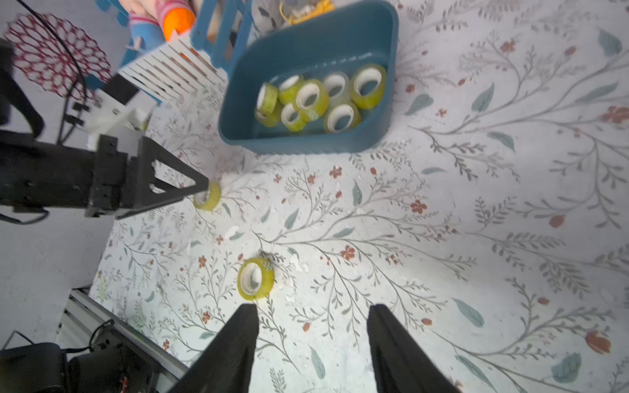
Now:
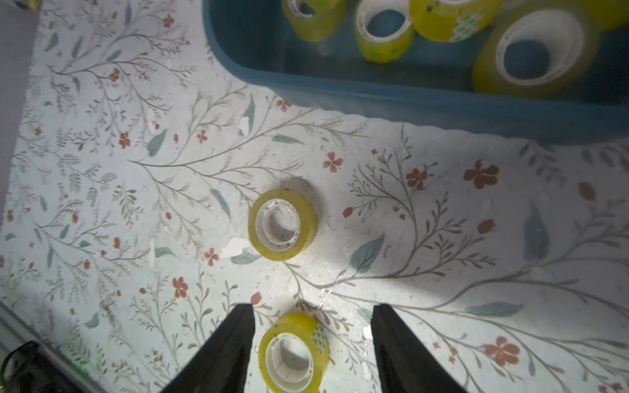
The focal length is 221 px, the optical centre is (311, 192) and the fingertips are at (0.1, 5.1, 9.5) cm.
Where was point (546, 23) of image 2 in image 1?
[343, 110]
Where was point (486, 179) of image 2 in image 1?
[337, 173]
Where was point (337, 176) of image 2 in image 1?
[279, 184]
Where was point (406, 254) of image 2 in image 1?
[308, 215]
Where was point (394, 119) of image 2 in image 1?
[300, 152]
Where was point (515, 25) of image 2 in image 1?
[332, 112]
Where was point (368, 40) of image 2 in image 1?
[287, 124]
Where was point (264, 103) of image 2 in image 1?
[249, 157]
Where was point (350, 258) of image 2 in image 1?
[284, 223]
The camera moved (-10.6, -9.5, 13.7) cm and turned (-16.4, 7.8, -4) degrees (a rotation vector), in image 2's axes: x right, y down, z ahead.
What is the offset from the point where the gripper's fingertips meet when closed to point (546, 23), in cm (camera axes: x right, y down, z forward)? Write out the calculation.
In image 1: (343, 110)
Lens distortion: small
With the camera's turn undone = (343, 110) rotated by (16.4, -7.8, 4) degrees = (324, 31)
Disparity in x = 324 - 546 = -222 px
Pixels from centre = 324 - 311 = 13 px
Depth = (focal length * move right - pixels from centre * move ahead) / disparity = (221 * (-10.6) - 13 * 13.7) / (-222) = (-2342.6 - 178.1) / (-222) = -2520.7 / (-222) = 11.4 cm
Right of the camera: about 12.2 cm
Down from the camera: about -8.2 cm
From the fingertips = (right, down, depth) - fingertips = (12.2, -8.2, 11.4) - (0.1, 5.1, 9.5) = (12.1, -13.3, 1.9) cm
Between the fingers? no
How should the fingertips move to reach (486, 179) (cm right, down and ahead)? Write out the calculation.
In image 1: (337, 173)
Lens distortion: small
With the camera's turn undone = (337, 173) rotated by (16.4, -7.8, 4) degrees = (311, 107)
Disparity in x = 311 - 486 = -175 px
Pixels from centre = 311 - 311 = 0 px
Depth = (focal length * move right - pixels from centre * move ahead) / disparity = (221 * (-10.6) - 0 * 13.7) / (-175) = (-2342.6 - 0) / (-175) = -2342.6 / (-175) = 13.4 cm
Right of the camera = (x - centre x) * depth / focal length = (486 - 311) * 13.4 / 221 = 10.6 cm
Down from the camera = (y - centre y) * depth / focal length = (179 - 192) * 13.4 / 221 = -0.8 cm
From the fingertips = (right, down, depth) - fingertips = (10.6, -0.8, 13.4) - (0.1, 5.1, 9.5) = (10.5, -5.9, 3.9) cm
Between the fingers? no
